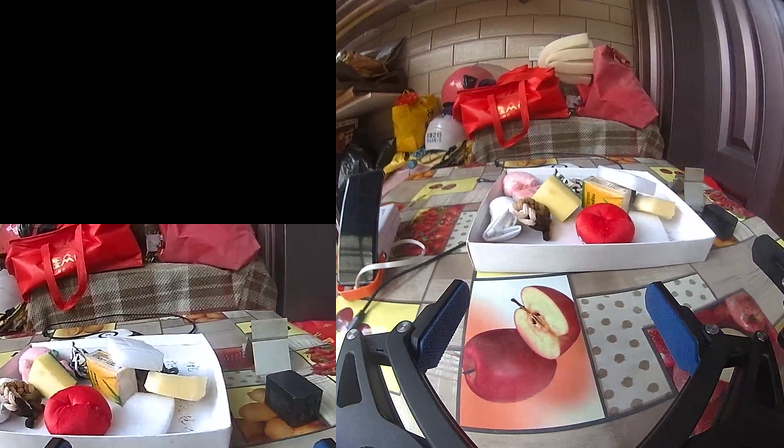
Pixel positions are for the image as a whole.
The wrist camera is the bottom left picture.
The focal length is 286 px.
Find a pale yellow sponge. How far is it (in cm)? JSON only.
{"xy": [176, 385], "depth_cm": 29.3}
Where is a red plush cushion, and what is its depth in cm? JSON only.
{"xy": [78, 410], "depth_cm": 23.5}
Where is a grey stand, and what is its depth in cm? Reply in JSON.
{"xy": [270, 349], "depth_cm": 39.8}
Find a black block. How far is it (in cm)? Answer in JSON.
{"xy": [294, 398], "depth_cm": 27.4}
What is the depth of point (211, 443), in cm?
22.7
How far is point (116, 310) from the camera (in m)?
0.778
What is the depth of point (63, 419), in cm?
22.9
